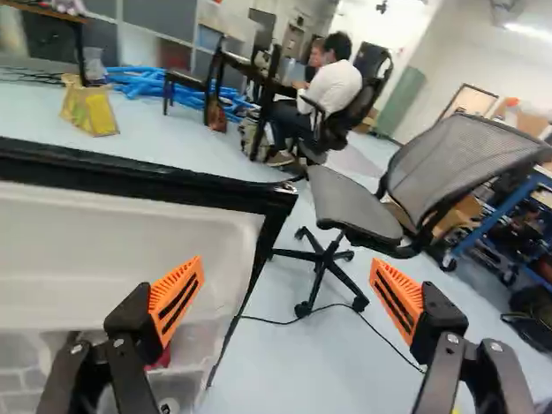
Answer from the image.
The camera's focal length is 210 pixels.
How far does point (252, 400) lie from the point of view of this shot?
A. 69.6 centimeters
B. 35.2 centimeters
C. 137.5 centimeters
A. 69.6 centimeters
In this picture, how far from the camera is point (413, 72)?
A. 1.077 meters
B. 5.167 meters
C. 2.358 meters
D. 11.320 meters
B. 5.167 meters
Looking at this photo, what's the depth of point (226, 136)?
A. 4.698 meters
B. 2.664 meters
B. 2.664 meters
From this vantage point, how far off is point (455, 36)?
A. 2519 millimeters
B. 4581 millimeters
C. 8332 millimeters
B. 4581 millimeters
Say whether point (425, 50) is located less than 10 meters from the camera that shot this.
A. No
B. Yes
B. Yes
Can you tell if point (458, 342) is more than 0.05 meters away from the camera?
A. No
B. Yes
B. Yes
